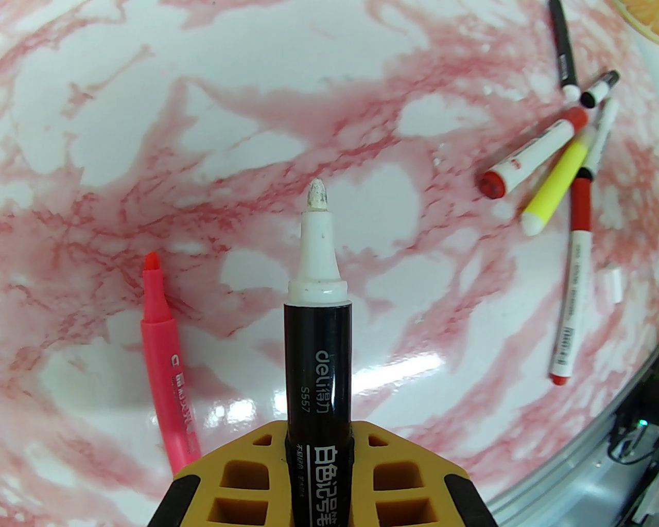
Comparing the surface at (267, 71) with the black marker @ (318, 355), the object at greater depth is the surface at (267, 71).
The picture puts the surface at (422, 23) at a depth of 15.9 cm.
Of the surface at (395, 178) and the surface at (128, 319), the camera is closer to the surface at (128, 319).
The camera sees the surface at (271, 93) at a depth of 13.8 cm.
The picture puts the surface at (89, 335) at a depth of 12.1 cm.
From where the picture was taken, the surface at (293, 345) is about 7.0 cm away.
